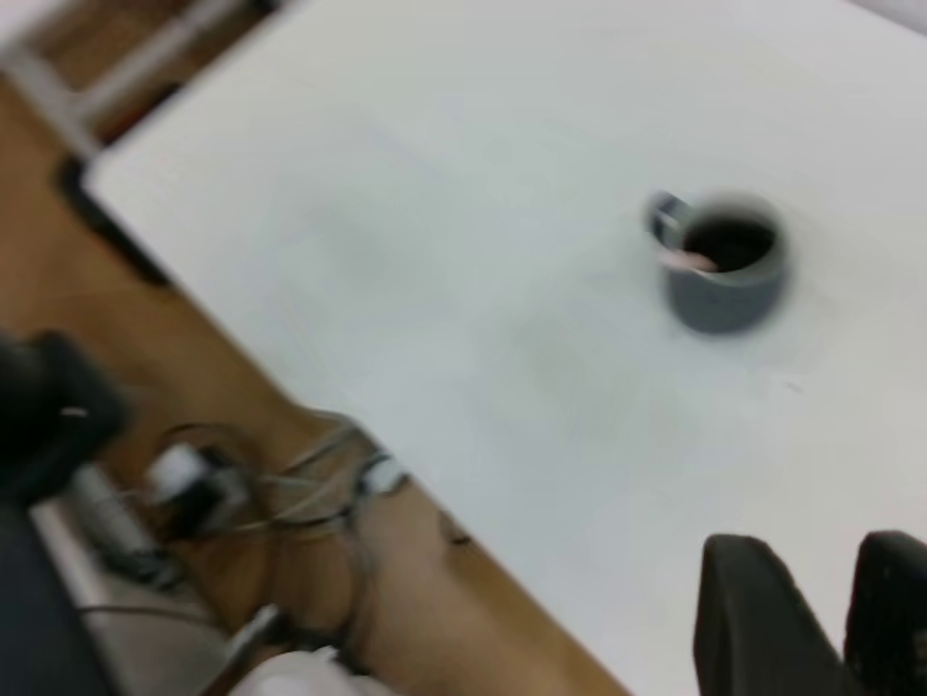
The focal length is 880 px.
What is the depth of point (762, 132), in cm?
72.0
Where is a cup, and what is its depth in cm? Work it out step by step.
Pixel: (726, 254)
Opposite edges: (716, 197), (716, 332)
Size in pixels = 332 - 197 = 135 px
Actual size: about 9.4 cm
Depth = focal length * actual size / size in pixels = 880 * 9.4 / 135 = 61.3 cm
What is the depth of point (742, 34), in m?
0.768
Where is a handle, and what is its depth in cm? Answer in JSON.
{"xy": [664, 210], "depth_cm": 65.2}
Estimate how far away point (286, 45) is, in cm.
88.8
